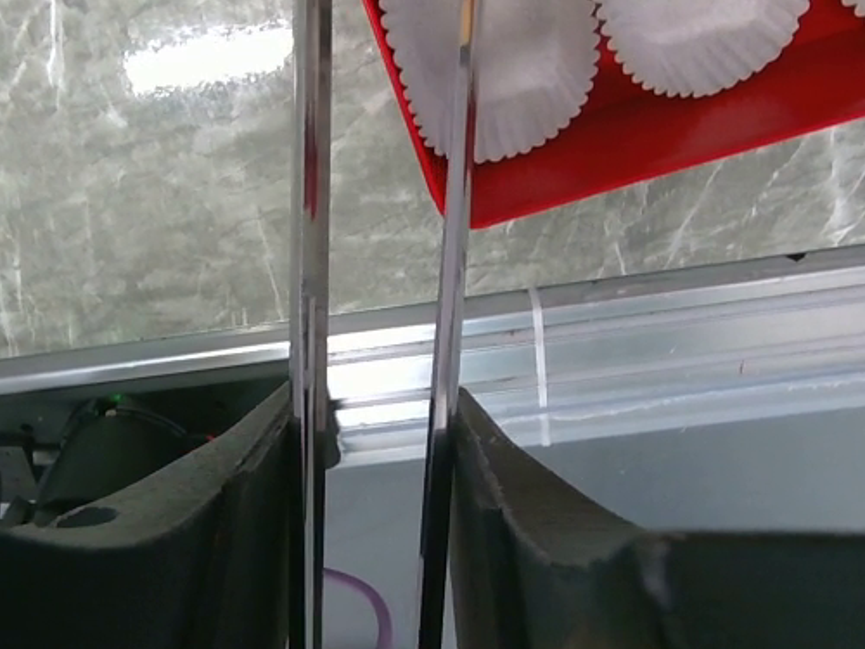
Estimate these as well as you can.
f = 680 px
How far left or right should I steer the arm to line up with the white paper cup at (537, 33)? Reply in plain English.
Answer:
Roughly 0.047 metres right.
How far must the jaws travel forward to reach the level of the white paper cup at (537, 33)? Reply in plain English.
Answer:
About 0.131 metres along the axis.
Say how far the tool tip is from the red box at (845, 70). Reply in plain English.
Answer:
Distance is 0.182 metres.
